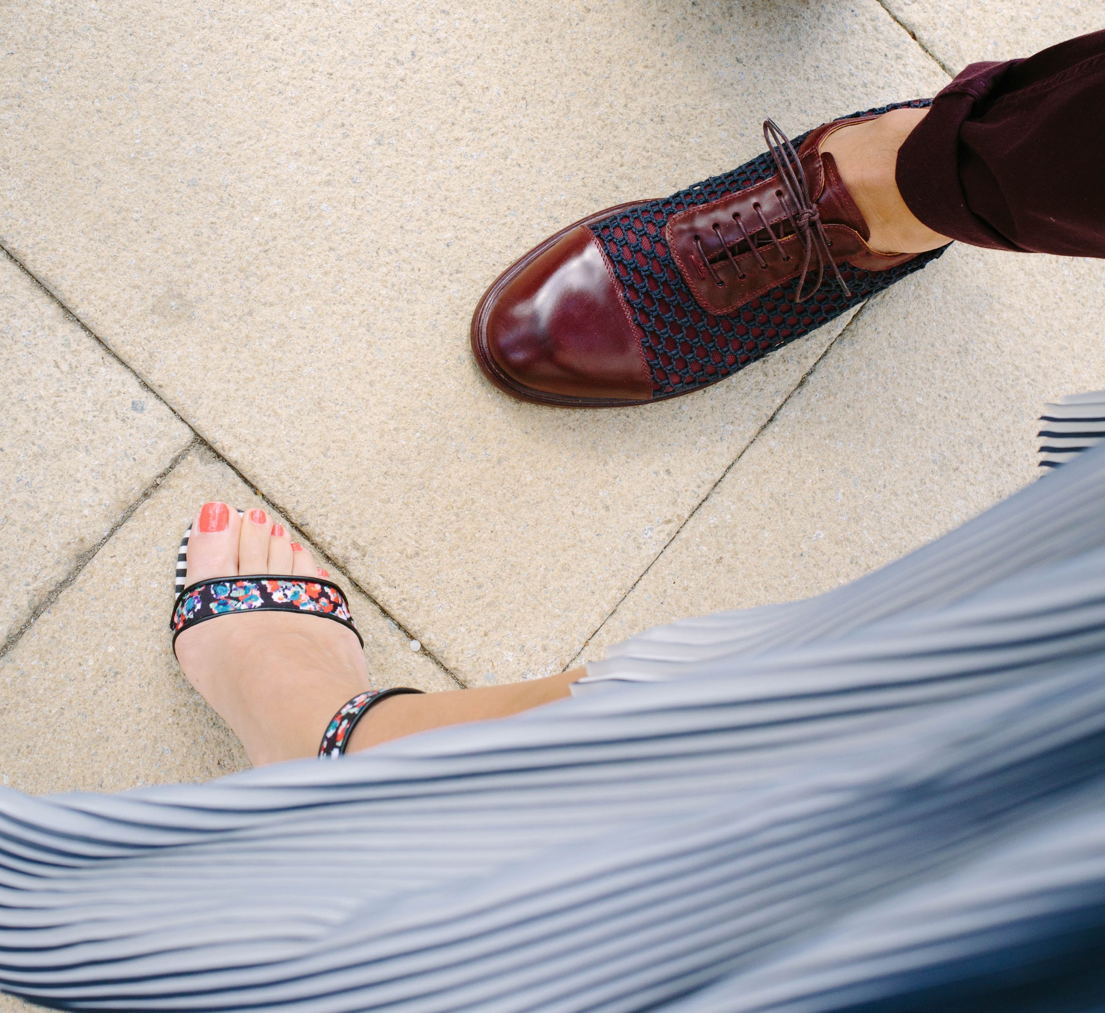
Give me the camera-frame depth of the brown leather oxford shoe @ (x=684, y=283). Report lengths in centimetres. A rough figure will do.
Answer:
Looks like 55 centimetres.
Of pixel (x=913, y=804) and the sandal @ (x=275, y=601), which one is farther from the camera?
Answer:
The more distant is the sandal @ (x=275, y=601).
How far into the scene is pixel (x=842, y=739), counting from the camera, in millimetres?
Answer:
Somewhere near 294 millimetres.
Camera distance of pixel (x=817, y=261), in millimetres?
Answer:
526 millimetres, roughly.
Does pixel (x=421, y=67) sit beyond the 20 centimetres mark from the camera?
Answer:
yep
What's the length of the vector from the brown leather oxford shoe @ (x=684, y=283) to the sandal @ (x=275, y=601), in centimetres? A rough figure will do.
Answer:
Just about 28 centimetres.
